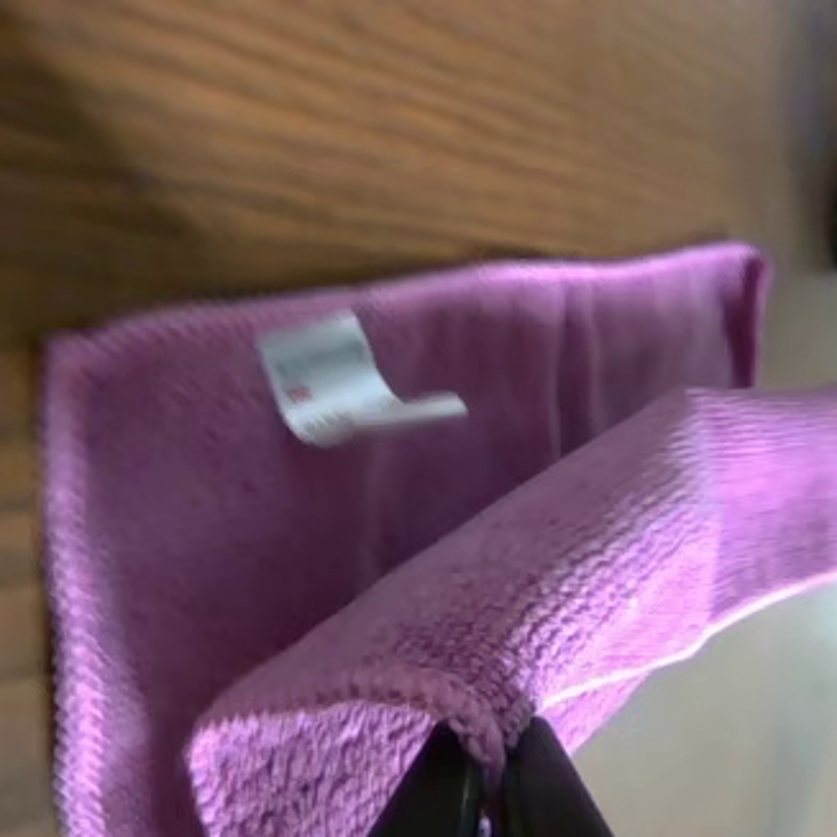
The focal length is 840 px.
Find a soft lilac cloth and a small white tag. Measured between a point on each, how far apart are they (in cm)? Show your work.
Soft lilac cloth: pixel (218, 625), depth ≈ 14.4 cm
Small white tag: pixel (334, 395), depth ≈ 16.0 cm
Difference across the image ≈ 4.5 cm
Depth difference = 16.0 - 14.4 = 1.6 cm
Distance = sqrt(difference across the image^2 + depth difference^2) = sqrt(4.5^2 + 1.6^2) = 4.8 cm
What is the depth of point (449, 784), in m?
0.075
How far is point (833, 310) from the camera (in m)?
0.474
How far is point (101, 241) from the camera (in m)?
0.121
